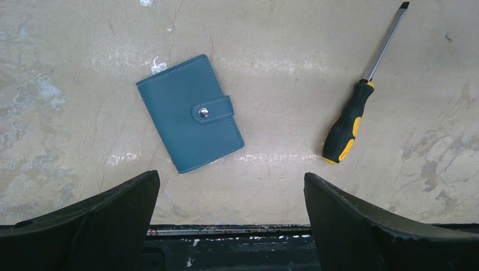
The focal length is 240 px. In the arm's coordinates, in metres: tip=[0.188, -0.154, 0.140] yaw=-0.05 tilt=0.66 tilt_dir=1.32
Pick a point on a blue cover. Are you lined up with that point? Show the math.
Blue cover: pixel (180, 91)
Where the gripper would land if lowered straight down: (218, 139)
Gap right in the image ≈ -0.037 m
Gap up in the image ≈ 0.050 m
Image right, in the arm's axes = (cos(yaw), sin(yaw)) = (cos(-0.05), sin(-0.05)) = (0.999, -0.050)
Image up, in the arm's axes = (-sin(yaw), cos(yaw)) = (0.050, 0.999)
Move = gap right * image right + gap up * image up = -0.037 * (0.999, -0.050) + 0.050 * (0.050, 0.999) = (-0.034, 0.052) m
Target = tip + move = (0.188, -0.154) + (-0.034, 0.052) = (0.154, -0.102) m
Length of the move = sqrt((-0.034)^2 + 0.052^2) = 0.062 m
Lined up (within 0.02 m)? 0.062 >= 0.02, so no
